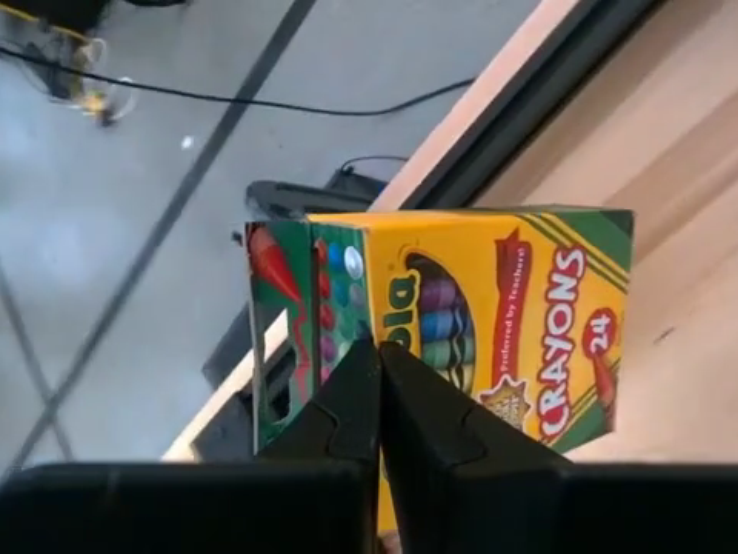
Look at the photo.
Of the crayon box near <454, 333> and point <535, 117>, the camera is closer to the crayon box near <454, 333>.
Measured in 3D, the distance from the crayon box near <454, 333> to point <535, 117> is 134 millimetres.
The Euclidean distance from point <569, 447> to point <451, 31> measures 1149 millimetres.
